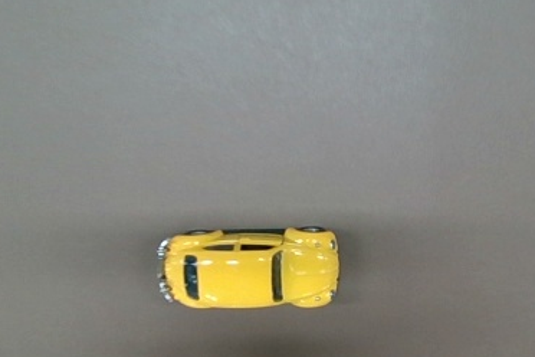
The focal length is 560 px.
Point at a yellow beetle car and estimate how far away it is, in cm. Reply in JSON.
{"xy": [210, 268], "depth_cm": 31.5}
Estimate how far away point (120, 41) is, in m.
0.320
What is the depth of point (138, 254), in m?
0.349
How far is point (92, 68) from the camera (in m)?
0.323
